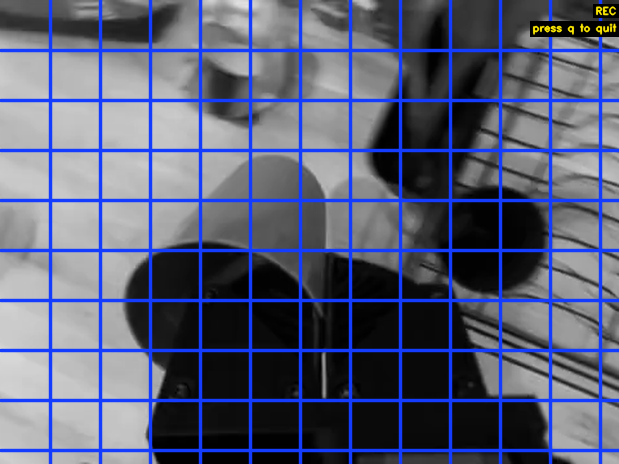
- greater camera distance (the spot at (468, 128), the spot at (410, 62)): The spot at (468, 128)
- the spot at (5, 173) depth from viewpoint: 0.515m
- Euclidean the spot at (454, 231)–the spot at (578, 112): 0.161m
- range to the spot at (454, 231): 0.432m
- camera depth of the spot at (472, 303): 0.443m
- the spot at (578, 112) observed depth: 0.434m
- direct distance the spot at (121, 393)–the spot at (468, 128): 0.429m
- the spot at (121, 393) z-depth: 0.489m
